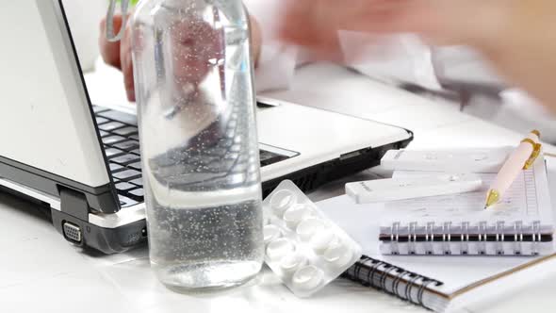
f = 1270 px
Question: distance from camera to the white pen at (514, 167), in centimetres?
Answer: The camera is 89.9 cm from the white pen at (514, 167).

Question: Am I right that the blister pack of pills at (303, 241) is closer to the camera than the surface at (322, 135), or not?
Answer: yes

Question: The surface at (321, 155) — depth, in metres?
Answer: Depth: 1.010 m.

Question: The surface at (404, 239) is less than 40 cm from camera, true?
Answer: no

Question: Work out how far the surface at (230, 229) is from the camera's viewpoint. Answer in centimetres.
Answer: The surface at (230, 229) sits about 83.9 cm away.

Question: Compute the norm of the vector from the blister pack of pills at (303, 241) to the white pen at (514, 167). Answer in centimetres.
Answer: Somewhere around 15.9 cm.

